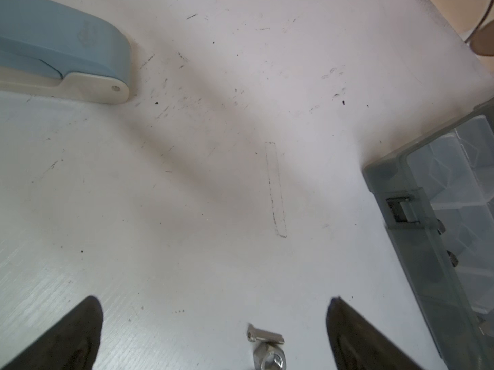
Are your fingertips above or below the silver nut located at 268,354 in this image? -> Above.
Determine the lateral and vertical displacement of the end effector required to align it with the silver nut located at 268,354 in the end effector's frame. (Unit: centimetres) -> Right by 4.5 cm / down by 11.3 cm.
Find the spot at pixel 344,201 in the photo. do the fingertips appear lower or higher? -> Lower.
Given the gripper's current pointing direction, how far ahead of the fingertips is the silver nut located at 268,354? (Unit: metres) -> 0.045 m.
